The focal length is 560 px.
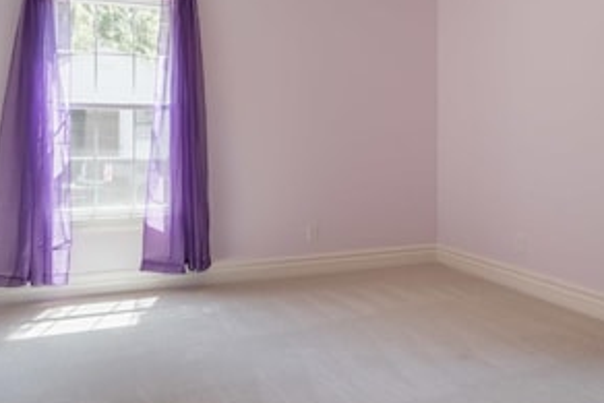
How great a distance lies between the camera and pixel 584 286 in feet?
11.4

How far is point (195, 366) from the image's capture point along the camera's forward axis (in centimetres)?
301

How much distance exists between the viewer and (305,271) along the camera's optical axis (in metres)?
4.86

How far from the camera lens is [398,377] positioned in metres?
2.73

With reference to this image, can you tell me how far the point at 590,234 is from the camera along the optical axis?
341 centimetres

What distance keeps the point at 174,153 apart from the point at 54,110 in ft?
2.73

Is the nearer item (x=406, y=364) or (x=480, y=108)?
(x=406, y=364)

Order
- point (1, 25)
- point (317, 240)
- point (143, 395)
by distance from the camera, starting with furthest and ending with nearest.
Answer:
point (317, 240), point (1, 25), point (143, 395)

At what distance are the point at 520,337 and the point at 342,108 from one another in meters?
2.50

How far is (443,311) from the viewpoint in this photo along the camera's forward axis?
3.70 meters

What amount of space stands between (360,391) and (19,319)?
2.44 m

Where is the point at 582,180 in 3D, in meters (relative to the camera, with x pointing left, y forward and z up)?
(-1.85, 3.44, 0.14)

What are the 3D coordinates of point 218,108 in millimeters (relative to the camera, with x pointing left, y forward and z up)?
(632, 4535, 757)

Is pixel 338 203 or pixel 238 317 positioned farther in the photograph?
pixel 338 203

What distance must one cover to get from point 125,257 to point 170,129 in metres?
1.02

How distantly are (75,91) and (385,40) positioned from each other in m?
2.54

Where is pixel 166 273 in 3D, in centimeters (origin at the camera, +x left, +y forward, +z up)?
(97, 448, -52)

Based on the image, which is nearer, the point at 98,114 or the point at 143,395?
the point at 143,395

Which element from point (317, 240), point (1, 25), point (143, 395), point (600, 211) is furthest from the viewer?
point (317, 240)

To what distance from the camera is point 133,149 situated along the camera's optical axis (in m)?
4.52

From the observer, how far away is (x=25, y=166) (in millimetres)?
4074

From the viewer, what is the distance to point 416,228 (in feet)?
16.9

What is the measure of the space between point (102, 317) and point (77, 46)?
1973 millimetres
